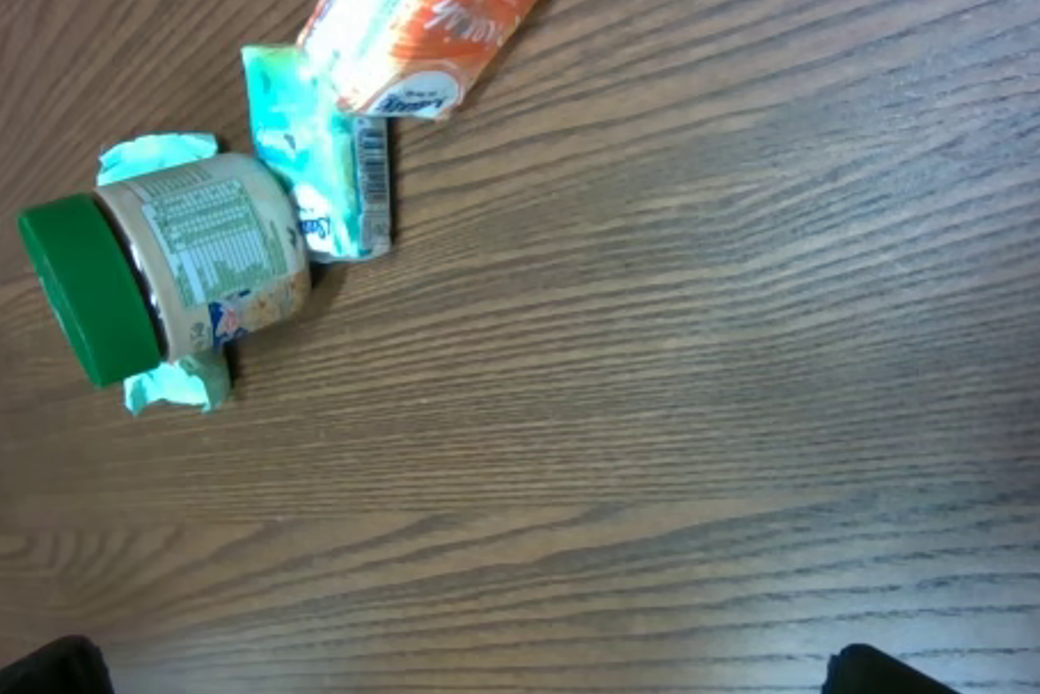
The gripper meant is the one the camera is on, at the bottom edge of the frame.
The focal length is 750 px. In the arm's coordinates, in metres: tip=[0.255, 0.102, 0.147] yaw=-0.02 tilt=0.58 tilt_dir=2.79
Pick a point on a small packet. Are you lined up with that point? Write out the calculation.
Small packet: at (319, 145)
Spot straight below the gripper: (747, 417)
Gap right in the picture ≈ -0.144 m
Gap up in the picture ≈ 0.081 m
Picture right, in the arm's axes = (cos(yaw), sin(yaw)) = (cos(-0.02), sin(-0.02)) = (1.000, -0.020)
Picture up, in the arm's axes = (-sin(yaw), cos(yaw)) = (0.020, 1.000)
Move = gap right × picture right + gap up × picture up = -0.144 × (1.000, -0.020) + 0.081 × (0.020, 1.000) = (-0.142, 0.084) m
Goal = tip + move = (0.255, 0.102) + (-0.142, 0.084) = (0.113, 0.186) m
Distance to move = √((-0.142)² + 0.084²) = 0.165 m
Lined up (within 0.02 m)? 0.165 ≥ 0.02, so no
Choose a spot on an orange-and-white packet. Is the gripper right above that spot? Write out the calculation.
Orange-and-white packet: at (404, 51)
Spot straight below the gripper: (747, 417)
Gap right in the picture ≈ -0.097 m
Gap up in the picture ≈ 0.104 m
Picture right, in the arm's axes = (cos(yaw), sin(yaw)) = (cos(-0.02), sin(-0.02)) = (1.000, -0.020)
Picture up, in the arm's axes = (-sin(yaw), cos(yaw)) = (0.020, 1.000)
Move = gap right × picture right + gap up × picture up = -0.097 × (1.000, -0.020) + 0.104 × (0.020, 1.000) = (-0.095, 0.106) m
Goal = tip + move = (0.255, 0.102) + (-0.095, 0.106) = (0.160, 0.208) m
Distance to move = √((-0.095)² + 0.106²) = 0.142 m
Lined up (within 0.02 m)? 0.142 ≥ 0.02, so no
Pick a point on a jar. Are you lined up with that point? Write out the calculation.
Jar: at (166, 250)
Spot straight below the gripper: (747, 417)
Gap right in the picture ≈ -0.174 m
Gap up in the picture ≈ 0.047 m
Picture right, in the arm's axes = (cos(yaw), sin(yaw)) = (cos(-0.02), sin(-0.02)) = (1.000, -0.020)
Picture up, in the arm's axes = (-sin(yaw), cos(yaw)) = (0.020, 1.000)
Move = gap right × picture right + gap up × picture up = -0.174 × (1.000, -0.020) + 0.047 × (0.020, 1.000) = (-0.173, 0.050) m
Goal = tip + move = (0.255, 0.102) + (-0.173, 0.050) = (0.082, 0.152) m
Distance to move = √((-0.173)² + 0.050²) = 0.180 m
Lined up (within 0.02 m)? 0.180 ≥ 0.02, so no
